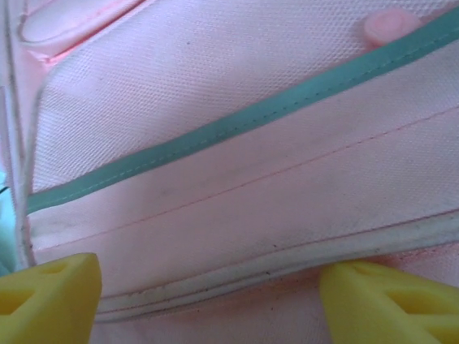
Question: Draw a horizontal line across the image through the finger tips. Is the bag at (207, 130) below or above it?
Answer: The bag at (207, 130) appears above the finger tips in the image.

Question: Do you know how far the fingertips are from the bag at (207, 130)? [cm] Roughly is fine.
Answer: Something like 5cm.

